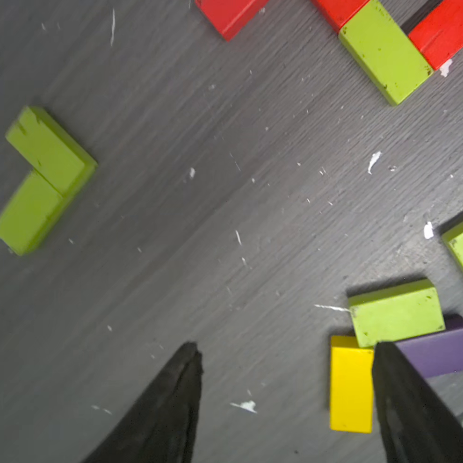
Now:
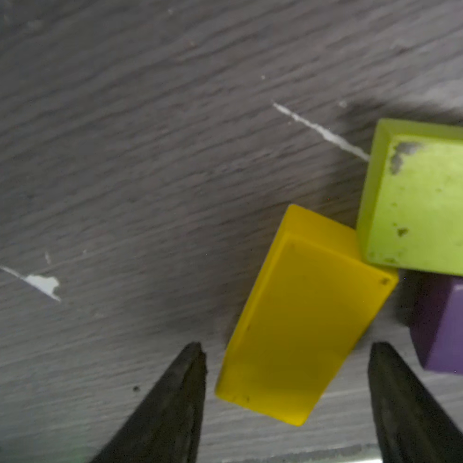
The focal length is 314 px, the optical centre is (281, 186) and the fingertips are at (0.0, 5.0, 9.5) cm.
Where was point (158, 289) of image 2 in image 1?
[294, 391]
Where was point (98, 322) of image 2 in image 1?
[274, 417]
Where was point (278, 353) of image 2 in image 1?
[348, 397]
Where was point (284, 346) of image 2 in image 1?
[349, 393]
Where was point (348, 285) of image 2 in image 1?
[359, 360]
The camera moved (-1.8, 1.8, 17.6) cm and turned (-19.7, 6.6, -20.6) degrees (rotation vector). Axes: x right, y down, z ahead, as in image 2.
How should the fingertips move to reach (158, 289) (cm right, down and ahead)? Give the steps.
Match in image 1: (294, 391)
Lens distortion: small, but non-square pixels can throw off triangulation
Estimated depth ~ 10.0 cm
Right of the camera ~ -4.0 cm
Down from the camera ~ 3.1 cm
From the fingertips = (right, down, depth) - fingertips = (-4.0, 3.1, 10.0) - (0.0, 5.0, 9.5) = (-4.0, -1.9, 0.5) cm
Is that point where the fingertips would close? maybe
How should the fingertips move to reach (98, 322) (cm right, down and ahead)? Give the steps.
Match in image 1: (274, 417)
Lens distortion: small, but non-square pixels can throw off triangulation
Estimated depth ~ 10.8 cm
Right of the camera ~ -6.3 cm
Down from the camera ~ 4.4 cm
From the fingertips = (right, down, depth) - fingertips = (-6.3, 4.4, 10.8) - (0.0, 5.0, 9.5) = (-6.3, -0.6, 1.3) cm
Is that point where the fingertips would close? no
